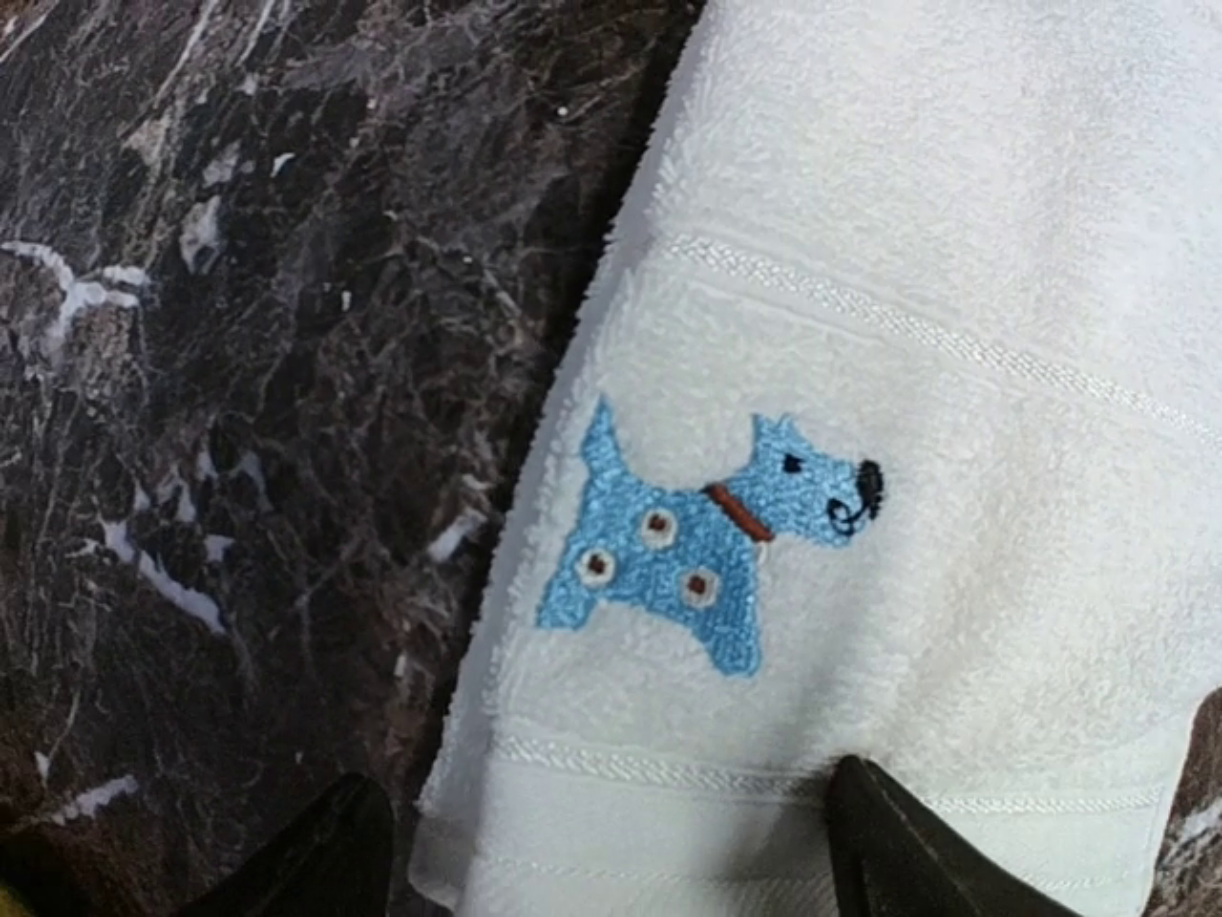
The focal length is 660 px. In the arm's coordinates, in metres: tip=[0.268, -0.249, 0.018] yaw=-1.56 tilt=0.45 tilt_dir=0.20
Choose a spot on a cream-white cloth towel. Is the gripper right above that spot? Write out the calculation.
Cream-white cloth towel: at (867, 491)
Going straight down, the gripper lands at: (610, 808)
Gap right in the picture ≈ 0.038 m
Gap up in the picture ≈ 0.049 m
Picture right, in the arm's axes = (cos(yaw), sin(yaw)) = (cos(-1.56), sin(-1.56)) = (0.011, -1.000)
Picture up, in the arm's axes = (-sin(yaw), cos(yaw)) = (1.000, 0.011)
Move = gap right × picture right + gap up × picture up = 0.038 × (0.011, -1.000) + 0.049 × (1.000, 0.011) = (0.049, -0.037) m
New position = tip + move = (0.268, -0.249) + (0.049, -0.037) = (0.317, -0.286) m
Length of the move = √(0.049² + (-0.037)²) = 0.061 m
Lined up (within 0.02 m)? 0.061 ≥ 0.02, so no
